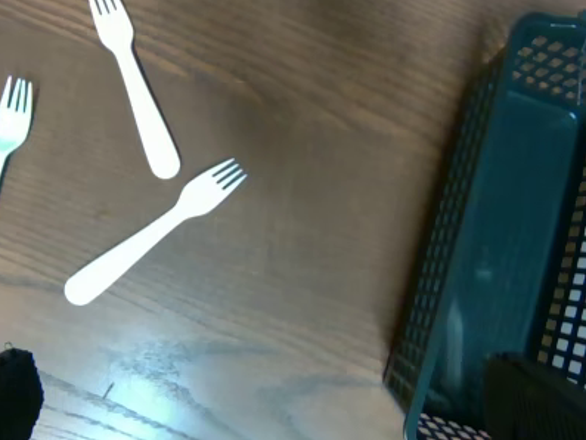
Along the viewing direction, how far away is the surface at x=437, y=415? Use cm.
~38.0 cm
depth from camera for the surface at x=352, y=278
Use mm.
~379 mm
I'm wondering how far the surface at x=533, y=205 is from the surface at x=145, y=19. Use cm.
~34.6 cm
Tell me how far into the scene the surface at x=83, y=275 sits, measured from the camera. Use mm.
~346 mm
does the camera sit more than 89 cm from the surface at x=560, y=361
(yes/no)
No
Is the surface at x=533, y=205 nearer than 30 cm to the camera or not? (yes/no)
No
